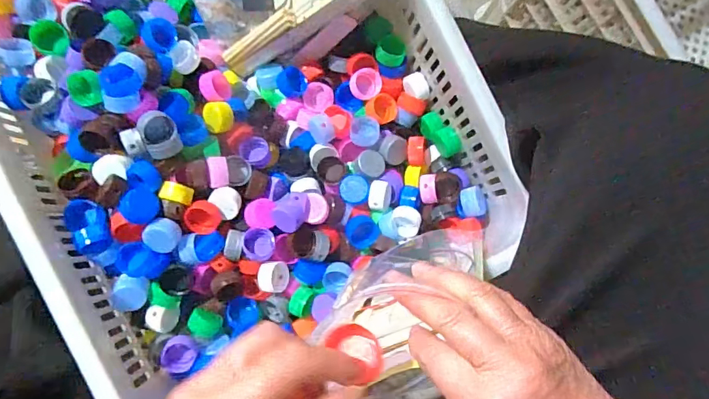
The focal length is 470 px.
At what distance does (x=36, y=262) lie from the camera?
0.396 m

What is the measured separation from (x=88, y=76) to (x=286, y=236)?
0.241m

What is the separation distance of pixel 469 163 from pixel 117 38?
388 millimetres

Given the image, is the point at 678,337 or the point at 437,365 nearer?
the point at 437,365

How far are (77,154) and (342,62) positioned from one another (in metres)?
0.289

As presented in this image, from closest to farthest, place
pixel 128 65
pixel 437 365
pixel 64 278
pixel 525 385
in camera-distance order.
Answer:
pixel 525 385 → pixel 437 365 → pixel 64 278 → pixel 128 65

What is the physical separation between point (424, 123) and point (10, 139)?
404 millimetres

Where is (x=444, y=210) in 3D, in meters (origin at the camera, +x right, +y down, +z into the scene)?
(0.099, 0.013, 0.521)

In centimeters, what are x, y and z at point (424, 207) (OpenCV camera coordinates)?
(7.7, 0.9, 52.3)

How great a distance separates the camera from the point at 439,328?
25.5 centimetres

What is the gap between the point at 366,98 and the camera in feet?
1.713

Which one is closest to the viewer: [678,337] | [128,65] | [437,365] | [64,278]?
[437,365]

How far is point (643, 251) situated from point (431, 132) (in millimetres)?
255

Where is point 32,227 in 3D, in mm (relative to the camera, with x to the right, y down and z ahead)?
(-272, 24, 406)

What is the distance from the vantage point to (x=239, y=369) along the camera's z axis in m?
0.230

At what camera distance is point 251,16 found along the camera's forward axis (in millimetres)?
505

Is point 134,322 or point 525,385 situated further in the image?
point 134,322

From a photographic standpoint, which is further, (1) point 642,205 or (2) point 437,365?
(1) point 642,205

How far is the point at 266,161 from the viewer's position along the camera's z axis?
525 millimetres

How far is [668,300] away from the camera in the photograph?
12.57 inches

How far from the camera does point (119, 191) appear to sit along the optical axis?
0.453 metres

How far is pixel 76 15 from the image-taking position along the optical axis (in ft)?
1.594

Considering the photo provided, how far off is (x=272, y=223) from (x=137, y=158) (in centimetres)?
14.3
